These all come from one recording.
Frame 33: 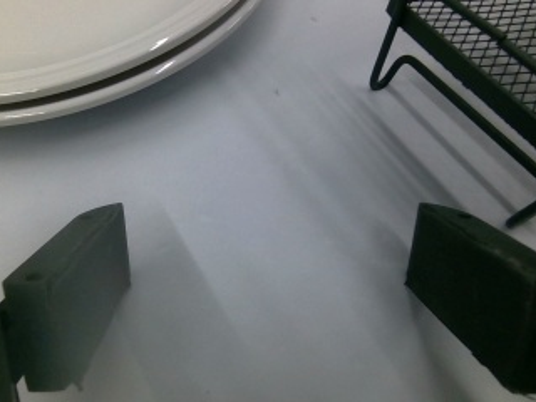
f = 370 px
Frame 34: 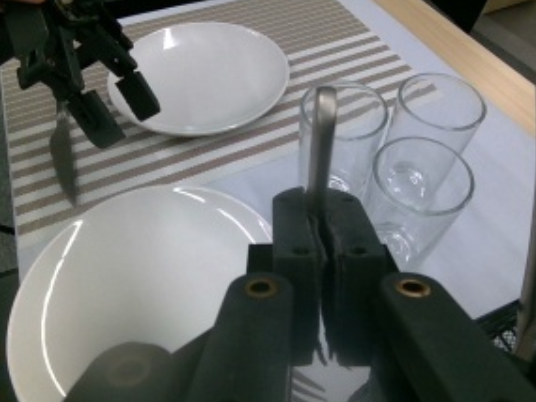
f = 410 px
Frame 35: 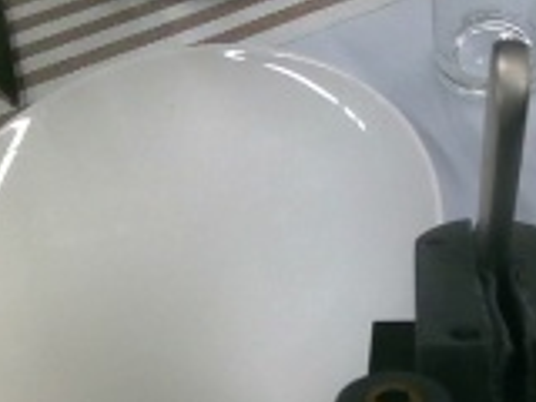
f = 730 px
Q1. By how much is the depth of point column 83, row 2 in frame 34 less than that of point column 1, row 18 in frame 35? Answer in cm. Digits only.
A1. 13.0

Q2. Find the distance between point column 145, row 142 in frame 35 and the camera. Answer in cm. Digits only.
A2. 34.0

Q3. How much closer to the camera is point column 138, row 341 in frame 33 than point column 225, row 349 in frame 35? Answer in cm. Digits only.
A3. 17.9

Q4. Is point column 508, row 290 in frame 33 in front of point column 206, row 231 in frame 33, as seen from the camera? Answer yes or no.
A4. Yes.

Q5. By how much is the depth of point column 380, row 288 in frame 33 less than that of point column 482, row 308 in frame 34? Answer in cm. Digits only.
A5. 20.8

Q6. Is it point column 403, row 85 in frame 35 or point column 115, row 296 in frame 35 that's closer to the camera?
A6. point column 115, row 296 in frame 35

